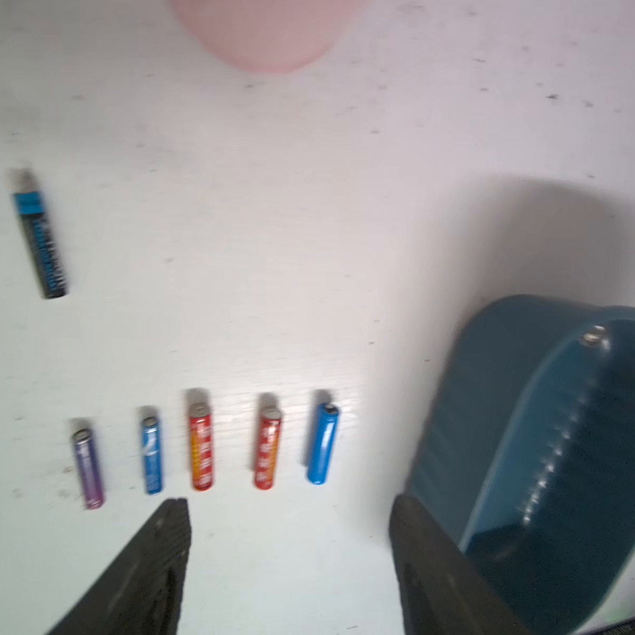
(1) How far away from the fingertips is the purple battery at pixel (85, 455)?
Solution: Around 14.1 cm to the purple battery at pixel (85, 455).
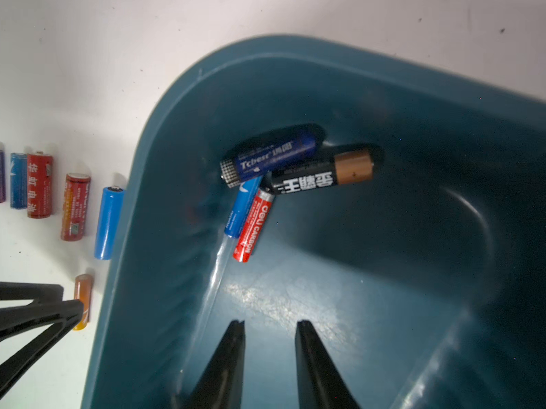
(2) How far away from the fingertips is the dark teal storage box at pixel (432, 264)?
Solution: Around 8.8 cm to the dark teal storage box at pixel (432, 264).
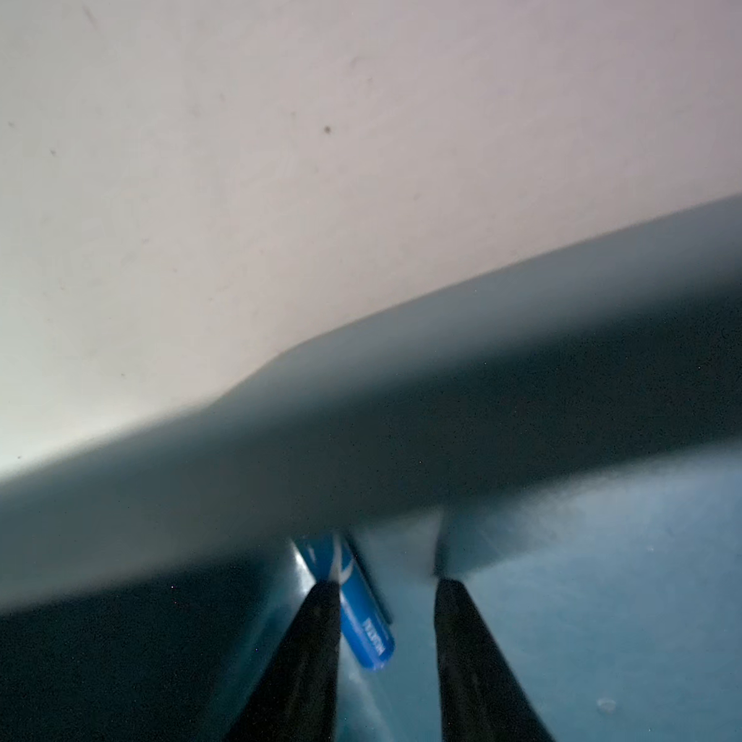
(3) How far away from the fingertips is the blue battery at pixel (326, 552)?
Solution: Around 1.9 cm to the blue battery at pixel (326, 552).
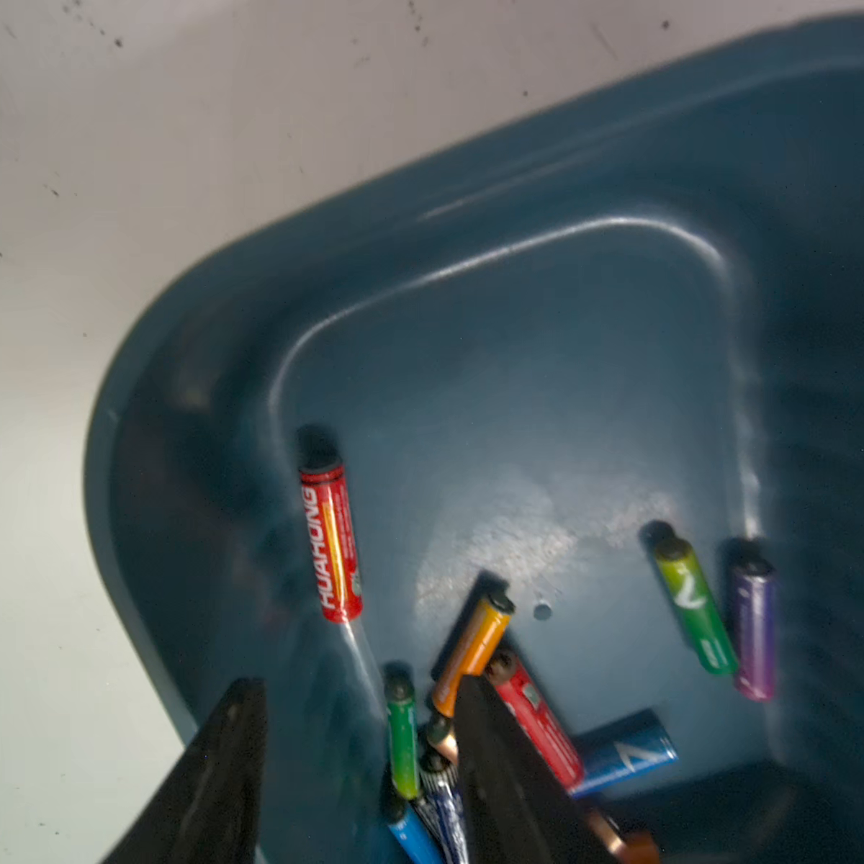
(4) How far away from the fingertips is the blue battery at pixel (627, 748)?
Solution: Around 12.8 cm to the blue battery at pixel (627, 748).
